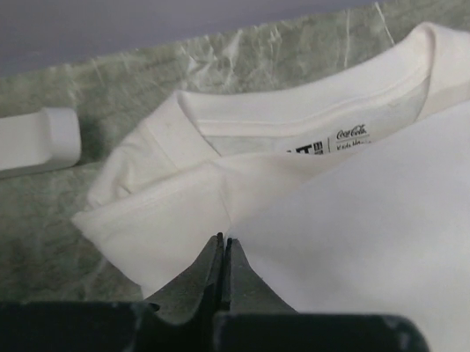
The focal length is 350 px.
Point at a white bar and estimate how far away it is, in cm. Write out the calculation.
Position in the image: (13, 143)
Edge pixels: (14, 117), (23, 173)
Apparent size = √((23 − 14)² + (173 − 117)²) = 57 px
Physical size ≈ 3.1 cm
Distance from the camera = focal length × physical size ÷ apparent size = 350 × 3.1 ÷ 57 = 19.0 cm
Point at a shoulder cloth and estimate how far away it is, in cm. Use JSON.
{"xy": [164, 220], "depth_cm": 18.4}
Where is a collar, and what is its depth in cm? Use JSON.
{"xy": [312, 106], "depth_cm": 20.6}
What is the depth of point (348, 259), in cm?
18.2
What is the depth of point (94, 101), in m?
0.207
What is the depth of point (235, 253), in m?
0.123
